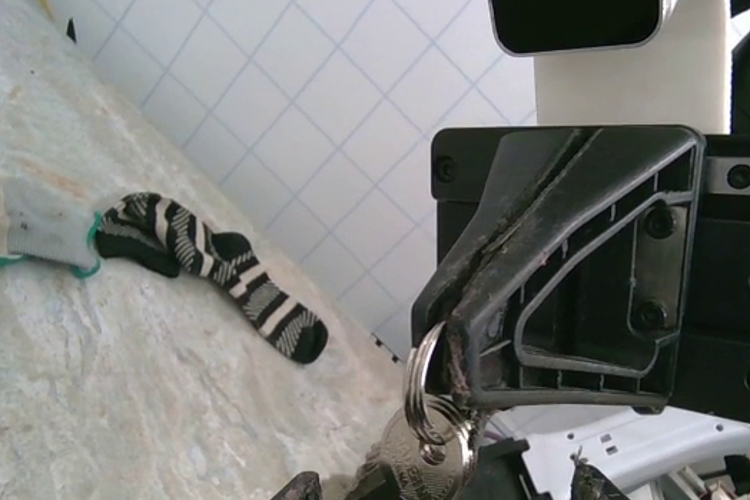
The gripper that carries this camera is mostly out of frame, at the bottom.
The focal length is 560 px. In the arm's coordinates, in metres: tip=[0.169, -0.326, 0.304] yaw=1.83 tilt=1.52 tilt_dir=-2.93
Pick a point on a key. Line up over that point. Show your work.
Key: pixel (408, 473)
Spot straight below the gripper: below the picture
Gap right in the picture ≈ -0.011 m
Gap up in the picture ≈ -0.004 m
Picture right, in the arm's axes = (cos(yaw), sin(yaw)) = (cos(1.83), sin(1.83)) = (-0.256, 0.967)
Picture up, in the arm's axes = (-sin(yaw), cos(yaw)) = (-0.967, -0.256)
Move = gap right · picture right + gap up · picture up = -0.011 · (-0.256, 0.967) + (-0.004) · (-0.967, -0.256) = (0.007, -0.010) m
New position = tip + move = (0.169, -0.326) + (0.007, -0.010) = (0.176, -0.336) m
Length of the move = √(0.007² + (-0.010)²) = 0.012 m
Lined up already (within 0.02 m)? 0.012 < 0.02, so yes
